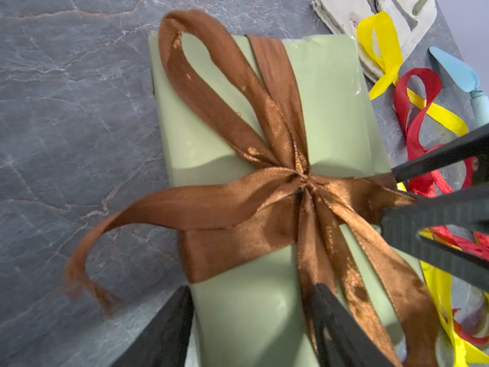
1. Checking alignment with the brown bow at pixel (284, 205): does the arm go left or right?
right
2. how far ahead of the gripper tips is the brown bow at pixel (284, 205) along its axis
1.7 centimeters
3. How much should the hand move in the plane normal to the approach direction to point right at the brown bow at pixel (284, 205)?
right by 1.7 centimeters, up by 3.6 centimeters
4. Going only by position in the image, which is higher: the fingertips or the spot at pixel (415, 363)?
the fingertips
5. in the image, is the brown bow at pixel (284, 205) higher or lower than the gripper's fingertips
higher
